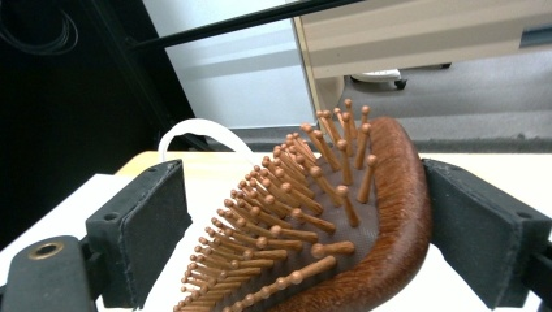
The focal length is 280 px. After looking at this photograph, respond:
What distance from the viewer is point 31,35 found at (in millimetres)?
1084

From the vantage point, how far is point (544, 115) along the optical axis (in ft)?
3.91

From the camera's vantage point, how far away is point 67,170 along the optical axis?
1199 millimetres

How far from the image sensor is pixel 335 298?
0.07m

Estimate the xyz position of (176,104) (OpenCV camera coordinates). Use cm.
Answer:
(-49.8, -25.8, 142.4)

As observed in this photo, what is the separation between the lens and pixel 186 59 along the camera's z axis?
1489mm

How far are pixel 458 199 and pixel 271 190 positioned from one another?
0.165ft

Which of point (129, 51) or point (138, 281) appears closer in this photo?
point (138, 281)

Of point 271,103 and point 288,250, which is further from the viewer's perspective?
point 271,103

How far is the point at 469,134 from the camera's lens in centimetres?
121.8

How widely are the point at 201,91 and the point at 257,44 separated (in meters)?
0.46

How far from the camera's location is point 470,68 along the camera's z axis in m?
1.64

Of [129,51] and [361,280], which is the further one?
[129,51]

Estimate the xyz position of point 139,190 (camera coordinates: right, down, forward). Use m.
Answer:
(-0.037, 0.010, 0.078)

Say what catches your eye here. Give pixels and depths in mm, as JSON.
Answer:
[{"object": "brush", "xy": [365, 215], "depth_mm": 69}]

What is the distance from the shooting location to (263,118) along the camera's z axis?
5.176 feet

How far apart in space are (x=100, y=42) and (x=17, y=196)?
715 mm

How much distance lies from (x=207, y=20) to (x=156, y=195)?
1425 mm
